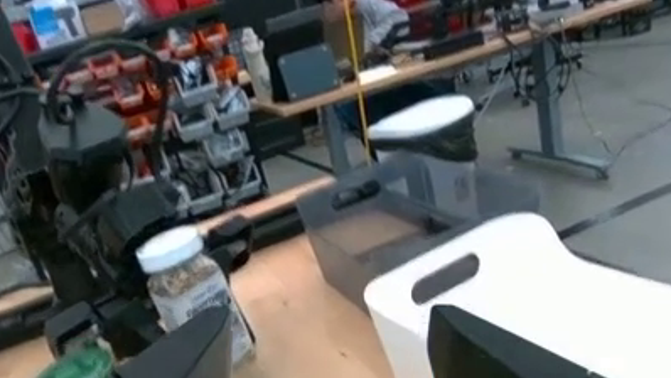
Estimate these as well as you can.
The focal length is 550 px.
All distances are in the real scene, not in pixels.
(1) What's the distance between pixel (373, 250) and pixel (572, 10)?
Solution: Going straight from pixel (373, 250) to pixel (572, 10) covers 2.516 meters.
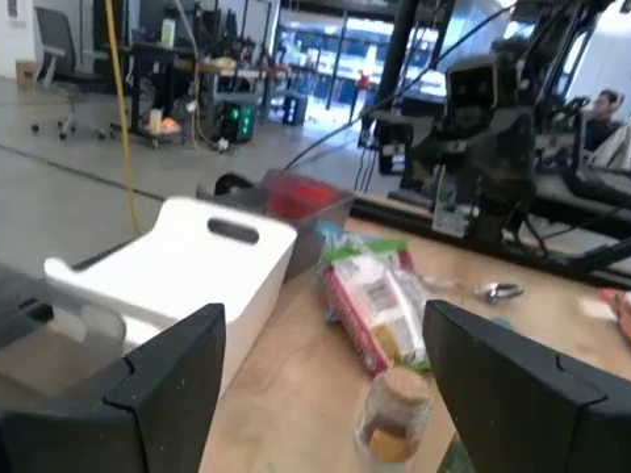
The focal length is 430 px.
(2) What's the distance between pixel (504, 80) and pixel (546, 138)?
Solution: Going straight from pixel (504, 80) to pixel (546, 138) covers 0.068 meters.
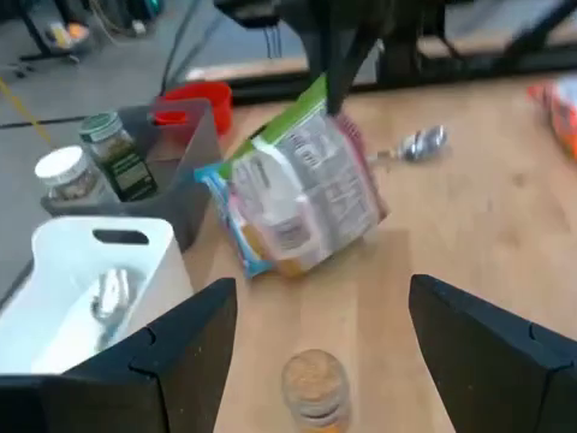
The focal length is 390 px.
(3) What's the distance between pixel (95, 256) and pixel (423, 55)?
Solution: Going straight from pixel (95, 256) to pixel (423, 55) covers 0.529 meters.
